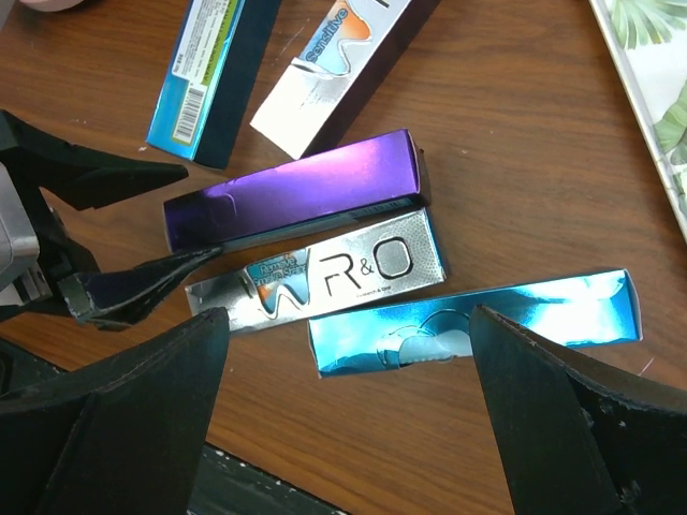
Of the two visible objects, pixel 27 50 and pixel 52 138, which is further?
pixel 27 50

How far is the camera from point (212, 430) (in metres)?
0.359

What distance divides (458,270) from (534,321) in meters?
0.070

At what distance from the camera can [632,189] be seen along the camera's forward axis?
258mm

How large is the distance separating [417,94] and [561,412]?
259 millimetres

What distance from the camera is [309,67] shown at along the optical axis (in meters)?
0.279

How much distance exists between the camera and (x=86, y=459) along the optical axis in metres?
0.072

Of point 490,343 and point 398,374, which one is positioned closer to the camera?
point 490,343

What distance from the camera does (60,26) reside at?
1.295ft

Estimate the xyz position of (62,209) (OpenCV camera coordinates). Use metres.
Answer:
(-0.278, -0.052, 0.402)

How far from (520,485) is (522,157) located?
224 millimetres

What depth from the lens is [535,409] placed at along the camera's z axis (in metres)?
0.096

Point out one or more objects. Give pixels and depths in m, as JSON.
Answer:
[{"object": "teal carton", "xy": [449, 315], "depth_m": 0.249}, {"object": "silver carton", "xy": [322, 274], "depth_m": 0.281}]

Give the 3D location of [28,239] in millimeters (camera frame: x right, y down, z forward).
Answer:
(-145, -11, 187)

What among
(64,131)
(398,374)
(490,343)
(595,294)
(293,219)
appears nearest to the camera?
(490,343)

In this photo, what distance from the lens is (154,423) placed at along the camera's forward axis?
9.6cm

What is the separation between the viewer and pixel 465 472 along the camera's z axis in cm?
29.6

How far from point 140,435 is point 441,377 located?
0.785ft
